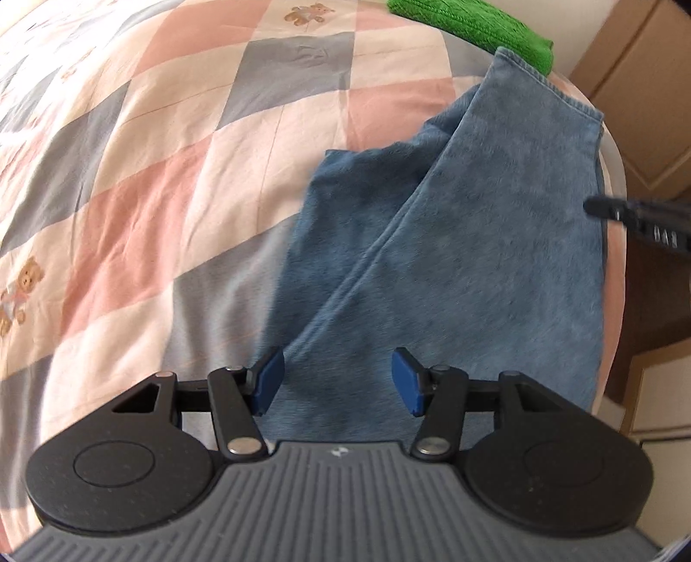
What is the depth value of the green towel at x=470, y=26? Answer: 33.9 cm
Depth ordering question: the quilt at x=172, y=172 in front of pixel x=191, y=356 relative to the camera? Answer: no
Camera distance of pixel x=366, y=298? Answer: 18.5 cm
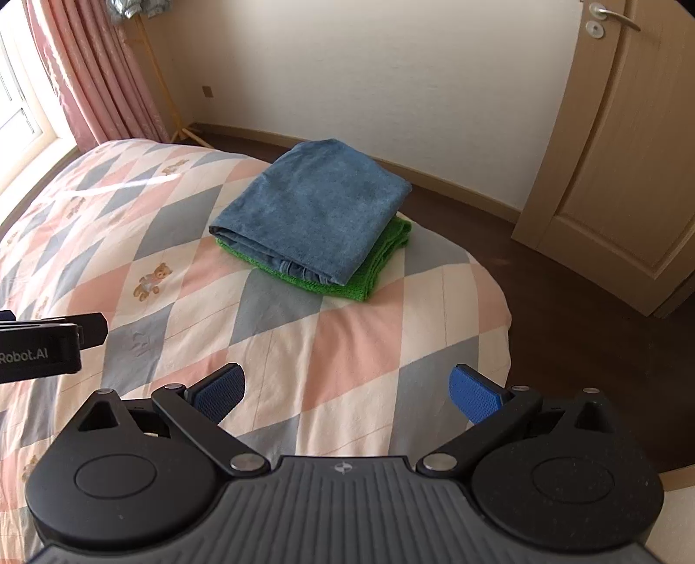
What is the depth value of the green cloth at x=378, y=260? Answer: 46.4 cm
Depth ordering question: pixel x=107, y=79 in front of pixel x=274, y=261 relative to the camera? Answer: no
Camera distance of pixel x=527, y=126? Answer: 93.4 cm
